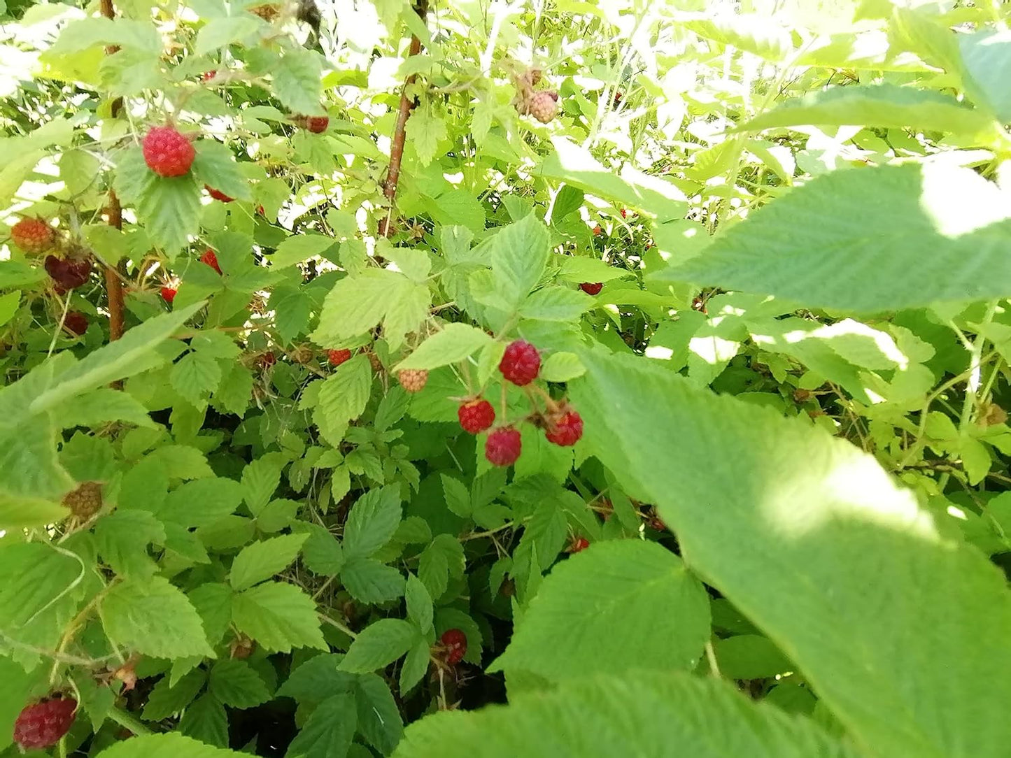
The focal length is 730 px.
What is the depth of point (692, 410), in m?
0.101
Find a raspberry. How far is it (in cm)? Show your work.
Position in the image: (45, 723)
Opposite edges: (14, 741), (76, 703)
Apparent size = √((76 − 14)² + (741 − 703)²) = 73 px
Real size ≈ 1.8 cm
Distance = focal length × real size / apparent size = 730 × 1.8 / 73 = 18.0 cm
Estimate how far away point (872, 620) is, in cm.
8.4
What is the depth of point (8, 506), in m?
0.134
